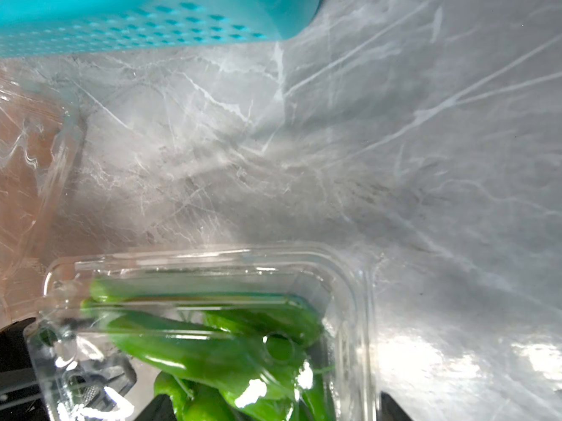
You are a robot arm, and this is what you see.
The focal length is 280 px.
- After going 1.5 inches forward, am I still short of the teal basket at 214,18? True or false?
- true
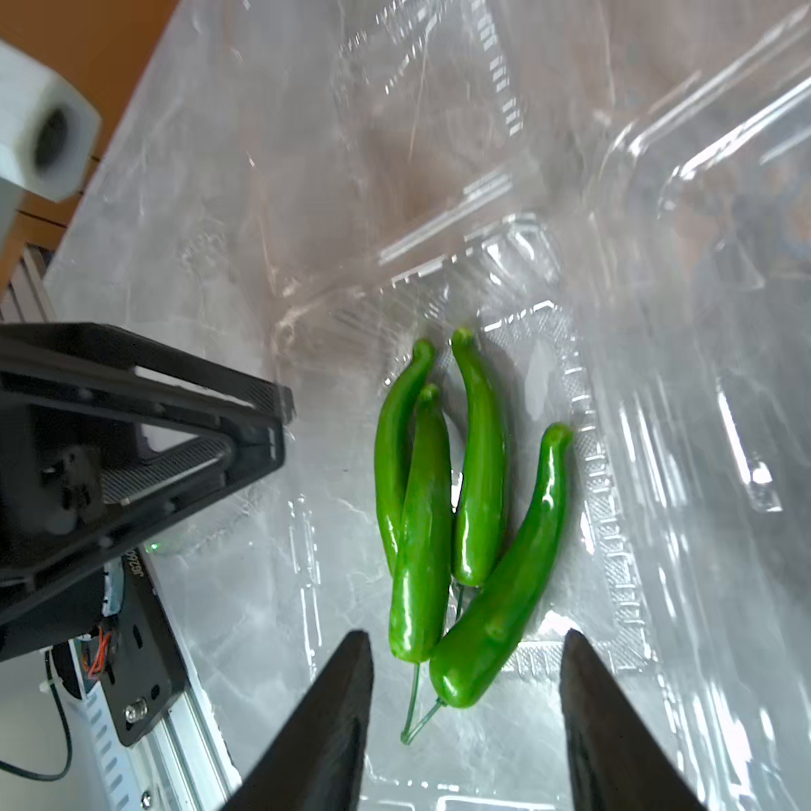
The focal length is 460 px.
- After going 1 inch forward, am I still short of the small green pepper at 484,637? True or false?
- true
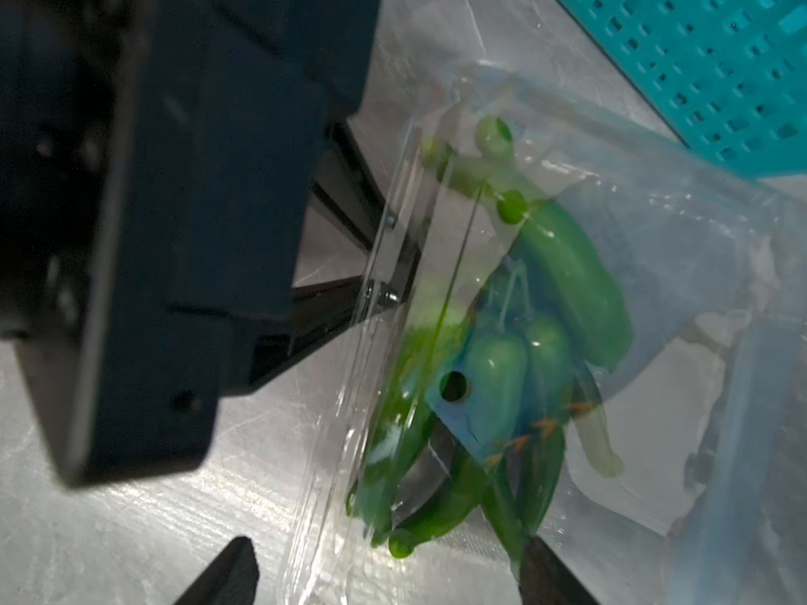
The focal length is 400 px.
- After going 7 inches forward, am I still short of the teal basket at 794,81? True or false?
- false
